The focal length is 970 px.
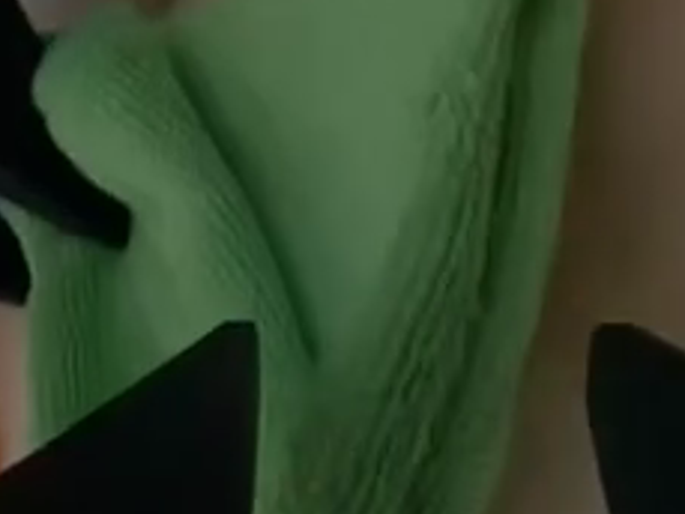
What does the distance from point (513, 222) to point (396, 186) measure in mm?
19

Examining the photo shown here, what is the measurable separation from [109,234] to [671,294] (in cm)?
10.8

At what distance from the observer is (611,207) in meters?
0.145

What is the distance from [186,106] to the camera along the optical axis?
17.5 cm

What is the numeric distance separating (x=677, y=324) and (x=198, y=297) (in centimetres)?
8.2

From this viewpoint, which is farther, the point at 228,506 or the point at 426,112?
the point at 426,112

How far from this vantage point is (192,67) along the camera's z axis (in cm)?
17.8

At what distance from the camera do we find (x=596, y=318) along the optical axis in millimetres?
150

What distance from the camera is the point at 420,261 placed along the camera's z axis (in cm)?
14.2

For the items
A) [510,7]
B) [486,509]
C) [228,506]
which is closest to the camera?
[228,506]

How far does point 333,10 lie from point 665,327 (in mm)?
71

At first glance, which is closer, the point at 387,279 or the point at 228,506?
the point at 228,506

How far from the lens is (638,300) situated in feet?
0.475

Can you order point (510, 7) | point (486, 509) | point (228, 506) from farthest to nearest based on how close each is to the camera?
1. point (486, 509)
2. point (510, 7)
3. point (228, 506)

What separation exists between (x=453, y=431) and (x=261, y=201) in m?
0.053

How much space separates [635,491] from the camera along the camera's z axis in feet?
0.307

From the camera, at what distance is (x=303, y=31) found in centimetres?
16.0

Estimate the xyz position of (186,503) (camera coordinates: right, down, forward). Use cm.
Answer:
(-1.2, 1.8, 7.4)

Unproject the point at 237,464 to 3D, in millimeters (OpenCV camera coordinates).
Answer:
(-10, 19, 92)

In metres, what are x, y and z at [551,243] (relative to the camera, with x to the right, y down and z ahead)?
(0.031, -0.002, 0.145)

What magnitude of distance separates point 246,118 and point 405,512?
72 mm

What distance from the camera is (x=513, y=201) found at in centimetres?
14.3

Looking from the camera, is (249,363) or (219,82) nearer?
(249,363)
